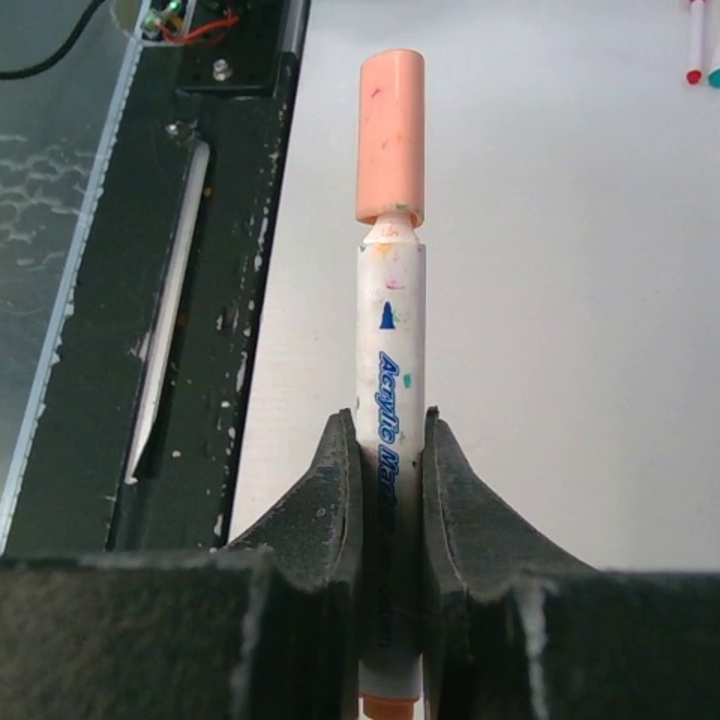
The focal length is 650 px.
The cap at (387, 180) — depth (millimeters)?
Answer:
114 millimeters
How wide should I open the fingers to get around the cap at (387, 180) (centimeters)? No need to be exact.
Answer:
1 centimeter
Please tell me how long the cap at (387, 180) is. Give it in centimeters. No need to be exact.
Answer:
3 centimeters
